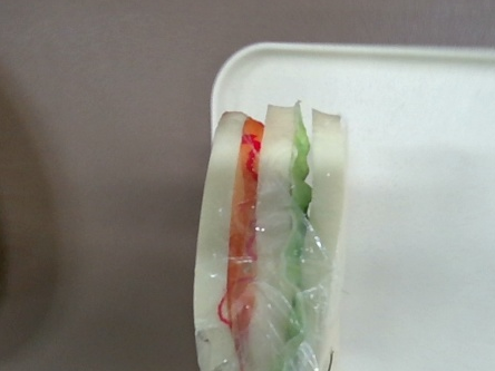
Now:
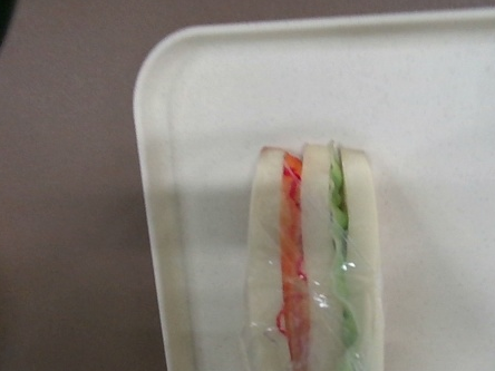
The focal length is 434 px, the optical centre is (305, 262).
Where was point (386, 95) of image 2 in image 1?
[402, 105]
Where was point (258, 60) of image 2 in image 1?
[309, 71]
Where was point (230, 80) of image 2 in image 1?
[286, 83]
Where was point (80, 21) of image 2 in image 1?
[175, 28]
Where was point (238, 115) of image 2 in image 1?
hidden
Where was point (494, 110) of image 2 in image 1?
[480, 123]
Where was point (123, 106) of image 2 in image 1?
[200, 95]
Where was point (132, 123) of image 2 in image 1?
[206, 109]
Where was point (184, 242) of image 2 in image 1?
hidden
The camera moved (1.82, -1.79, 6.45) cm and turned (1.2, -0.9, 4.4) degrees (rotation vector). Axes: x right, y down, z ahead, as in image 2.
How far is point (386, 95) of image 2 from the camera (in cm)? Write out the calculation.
Match in image 1: (402, 105)
Lens distortion: small
Corrected for the turn = (402, 105) rotated by (-1.2, 0.9, -4.4) degrees = (396, 107)
Parallax in y = 107 − 95 = 12 px
Pixels from centre = 107 − 262 = -155 px
Depth = (focal length × move down − pixels from centre × move ahead) / parallax = (434 × (-1.79) − (-155) × 6.45) / 12 = (-776.86 − (-999.75)) / 12 = 222.89 / 12 = 18.6 cm
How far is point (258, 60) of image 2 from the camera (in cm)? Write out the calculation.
Match in image 1: (309, 71)
Lens distortion: small
Corrected for the turn = (309, 71) rotated by (-1.2, 0.9, -4.4) degrees = (302, 82)
Parallax in x = 302 − 258 = 44 px
Pixels from centre = 302 − 305 = -3 px
Depth = (focal length × move right − pixels from centre × move ahead) / parallax = (434 × 1.82 − (-3) × 6.45) / 44 = (789.88 − (-19.35)) / 44 = 809.23 / 44 = 18.4 cm
